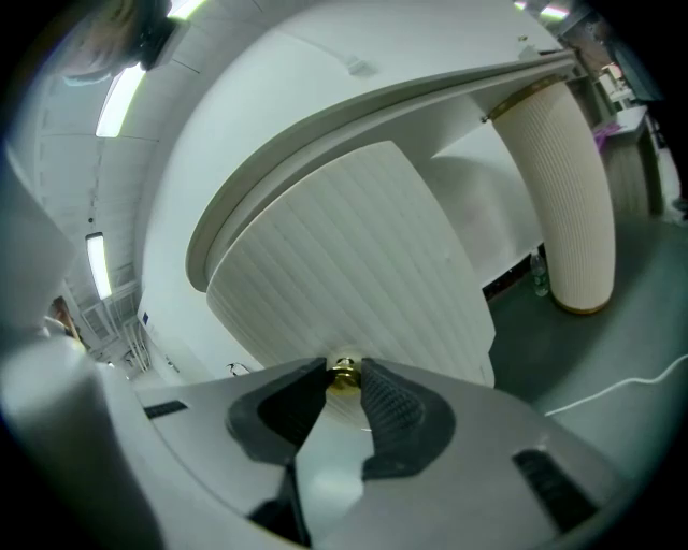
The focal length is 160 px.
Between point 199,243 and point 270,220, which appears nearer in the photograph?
point 270,220

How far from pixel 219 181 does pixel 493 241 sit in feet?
4.82

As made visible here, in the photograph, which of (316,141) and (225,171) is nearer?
(316,141)

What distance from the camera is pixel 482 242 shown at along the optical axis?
1.946ft

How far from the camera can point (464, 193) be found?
547 mm

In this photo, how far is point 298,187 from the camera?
9.4 cm

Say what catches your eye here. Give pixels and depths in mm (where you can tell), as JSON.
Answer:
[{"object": "ribbed column", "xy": [570, 193]}, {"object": "small brass knob", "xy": [344, 374], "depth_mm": 101}]

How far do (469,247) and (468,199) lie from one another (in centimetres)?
21.2

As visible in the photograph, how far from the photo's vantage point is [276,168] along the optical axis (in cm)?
11.4

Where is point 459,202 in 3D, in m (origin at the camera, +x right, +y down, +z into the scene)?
(0.481, -0.316, 0.565)

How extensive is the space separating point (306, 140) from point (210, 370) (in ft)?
8.56

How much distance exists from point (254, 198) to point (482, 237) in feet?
2.75

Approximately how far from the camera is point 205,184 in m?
0.75

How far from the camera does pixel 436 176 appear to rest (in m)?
0.55

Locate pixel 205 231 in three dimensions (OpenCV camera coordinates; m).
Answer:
(-0.129, -0.043, 0.120)

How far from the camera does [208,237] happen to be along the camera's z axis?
12.8 cm

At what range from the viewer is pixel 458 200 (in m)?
0.56
